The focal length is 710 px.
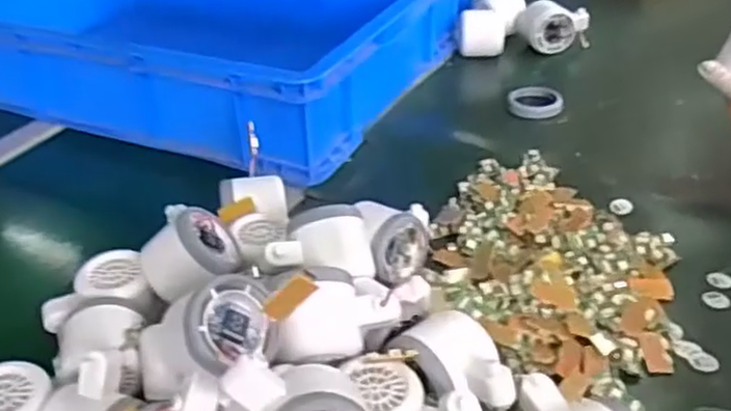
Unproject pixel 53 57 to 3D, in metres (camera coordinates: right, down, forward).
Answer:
(-0.355, -0.169, 0.777)

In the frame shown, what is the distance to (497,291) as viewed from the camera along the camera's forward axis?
53.2cm

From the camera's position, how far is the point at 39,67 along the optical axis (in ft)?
2.608

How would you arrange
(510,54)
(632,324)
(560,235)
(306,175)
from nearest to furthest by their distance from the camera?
1. (632,324)
2. (560,235)
3. (306,175)
4. (510,54)

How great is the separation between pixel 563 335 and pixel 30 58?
2.140 ft

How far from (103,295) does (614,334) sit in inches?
14.07

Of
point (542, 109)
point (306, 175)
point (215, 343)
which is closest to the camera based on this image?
point (215, 343)

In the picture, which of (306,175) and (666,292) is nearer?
(666,292)

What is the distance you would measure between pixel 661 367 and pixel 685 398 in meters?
0.025

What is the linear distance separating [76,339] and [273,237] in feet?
0.542

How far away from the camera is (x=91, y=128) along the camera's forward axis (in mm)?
791

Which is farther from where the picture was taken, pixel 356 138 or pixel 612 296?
pixel 356 138

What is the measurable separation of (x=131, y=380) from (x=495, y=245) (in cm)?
30.0

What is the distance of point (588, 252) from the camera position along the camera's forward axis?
581mm

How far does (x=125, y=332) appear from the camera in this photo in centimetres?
45.4

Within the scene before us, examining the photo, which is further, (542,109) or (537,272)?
(542,109)

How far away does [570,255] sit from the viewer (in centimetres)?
57.5

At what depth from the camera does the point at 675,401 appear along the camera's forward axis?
1.552ft

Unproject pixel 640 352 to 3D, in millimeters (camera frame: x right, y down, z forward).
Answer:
(184, 99, 500)

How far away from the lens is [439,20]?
888 mm

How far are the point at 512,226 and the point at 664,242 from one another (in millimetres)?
119

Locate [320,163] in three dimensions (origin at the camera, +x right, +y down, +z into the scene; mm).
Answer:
(-44, -41, 682)

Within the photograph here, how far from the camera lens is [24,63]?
2.635 ft
